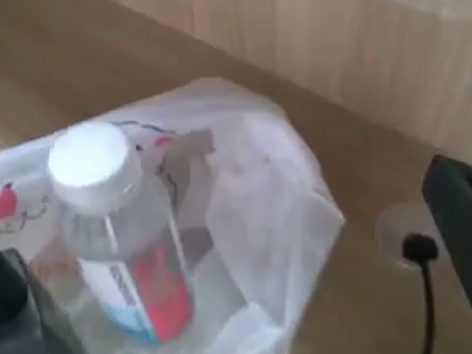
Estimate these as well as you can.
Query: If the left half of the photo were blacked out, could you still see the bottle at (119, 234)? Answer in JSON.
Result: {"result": "no"}
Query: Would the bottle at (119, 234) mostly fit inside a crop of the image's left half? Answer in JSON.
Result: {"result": "yes"}
